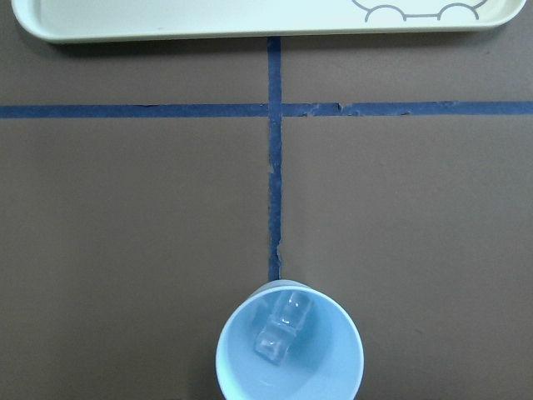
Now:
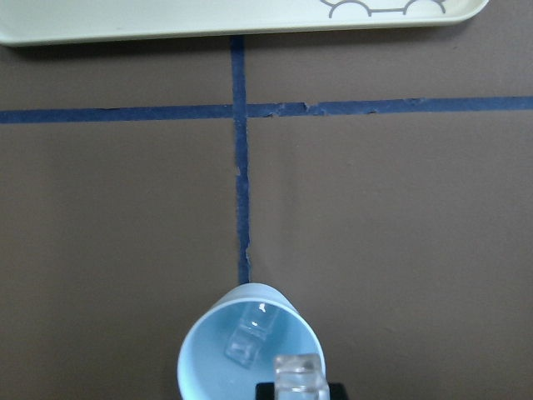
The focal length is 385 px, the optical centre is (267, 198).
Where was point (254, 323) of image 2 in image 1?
[283, 320]
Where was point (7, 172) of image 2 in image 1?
[46, 165]
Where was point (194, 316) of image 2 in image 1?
[224, 311]
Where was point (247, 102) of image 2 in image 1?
[282, 101]
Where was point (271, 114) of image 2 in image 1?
[305, 114]
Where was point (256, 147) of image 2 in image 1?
[290, 146]
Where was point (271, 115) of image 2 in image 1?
[306, 114]
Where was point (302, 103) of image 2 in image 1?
[337, 104]
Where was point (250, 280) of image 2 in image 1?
[280, 277]
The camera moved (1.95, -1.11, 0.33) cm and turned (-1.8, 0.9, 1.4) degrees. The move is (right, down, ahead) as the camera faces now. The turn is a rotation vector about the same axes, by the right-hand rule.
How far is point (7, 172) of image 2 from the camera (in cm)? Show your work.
Match in image 1: (46, 165)
Lens distortion: small
With the camera's turn undone = (46, 165) rotated by (1.8, -0.9, -1.4) degrees = (36, 158)
Parallax in x = 36 - 7 = 29 px
Pixels from centre = 36 - 267 = -231 px
Depth = (focal length * move right - pixels from centre * move ahead) / parallax = (385 * 1.95 - (-231) * 0.33) / 29 = (750.75 - (-76.23)) / 29 = 826.98 / 29 = 28.5 cm
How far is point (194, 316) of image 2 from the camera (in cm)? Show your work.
Match in image 1: (224, 311)
Lens distortion: small
With the camera's turn undone = (224, 311) rotated by (1.8, -0.9, -1.4) degrees = (221, 299)
Parallax in x = 221 - 194 = 27 px
Pixels from centre = 221 - 267 = -46 px
Depth = (focal length * move right - pixels from centre * move ahead) / parallax = (385 * 1.95 - (-46) * 0.33) / 27 = (750.75 - (-15.18)) / 27 = 765.93 / 27 = 28.4 cm
